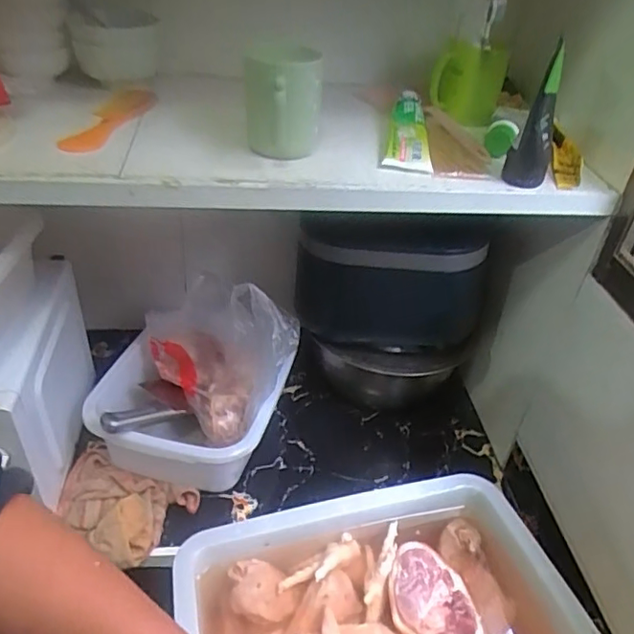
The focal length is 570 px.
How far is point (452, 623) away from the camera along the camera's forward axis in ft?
1.90

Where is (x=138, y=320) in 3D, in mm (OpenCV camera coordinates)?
(-306, 6, 980)

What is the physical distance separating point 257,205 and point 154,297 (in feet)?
1.48

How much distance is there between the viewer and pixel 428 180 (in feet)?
1.78

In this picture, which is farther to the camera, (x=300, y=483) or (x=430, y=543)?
(x=300, y=483)

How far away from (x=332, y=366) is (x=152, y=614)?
0.58 metres

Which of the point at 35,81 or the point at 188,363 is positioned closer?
the point at 35,81

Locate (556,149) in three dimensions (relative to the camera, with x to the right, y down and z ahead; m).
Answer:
(0.238, -0.166, 0.568)

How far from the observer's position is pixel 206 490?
791mm

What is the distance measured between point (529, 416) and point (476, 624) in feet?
0.97

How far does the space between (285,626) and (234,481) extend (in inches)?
8.95

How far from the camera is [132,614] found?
1.184ft

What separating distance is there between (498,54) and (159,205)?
362 mm

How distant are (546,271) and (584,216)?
111 mm

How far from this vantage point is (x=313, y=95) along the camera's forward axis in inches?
19.13

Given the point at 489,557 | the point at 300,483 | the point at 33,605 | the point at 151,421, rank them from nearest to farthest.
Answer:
1. the point at 33,605
2. the point at 489,557
3. the point at 151,421
4. the point at 300,483

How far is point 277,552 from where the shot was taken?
0.64 meters

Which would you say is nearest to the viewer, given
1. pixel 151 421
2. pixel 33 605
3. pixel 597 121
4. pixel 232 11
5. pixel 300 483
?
pixel 33 605

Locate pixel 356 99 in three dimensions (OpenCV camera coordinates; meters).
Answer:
(0.044, -0.239, 0.629)

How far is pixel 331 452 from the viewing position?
2.904 ft

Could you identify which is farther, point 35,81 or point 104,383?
point 104,383

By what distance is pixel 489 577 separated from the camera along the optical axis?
0.63 metres

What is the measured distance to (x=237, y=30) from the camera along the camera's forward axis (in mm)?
437
